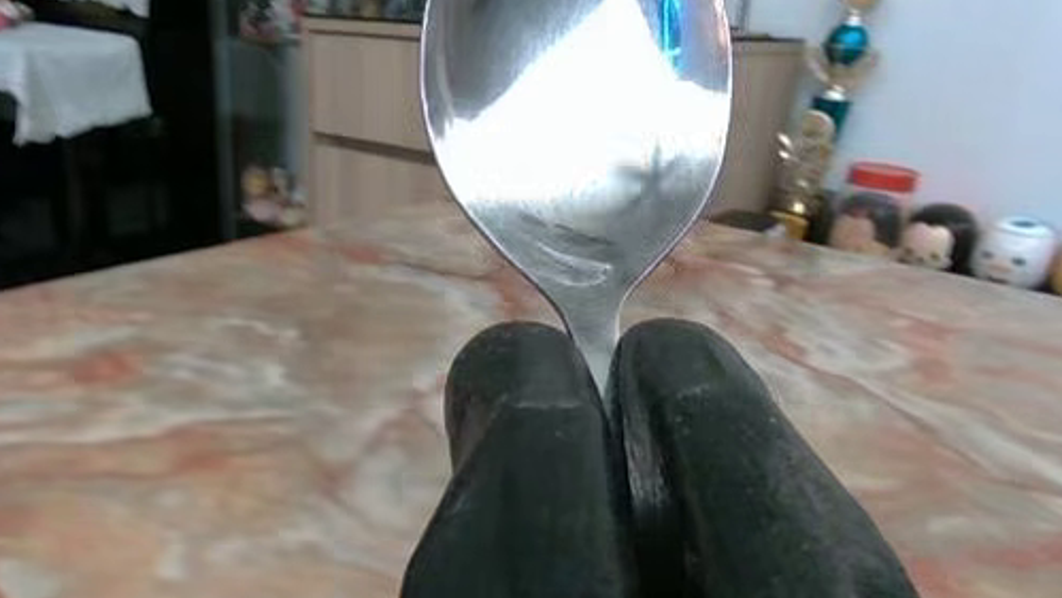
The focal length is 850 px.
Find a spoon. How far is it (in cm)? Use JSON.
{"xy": [577, 35], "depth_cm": 11.0}
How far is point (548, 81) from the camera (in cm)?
11.1
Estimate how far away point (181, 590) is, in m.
0.301
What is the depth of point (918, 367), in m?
0.546
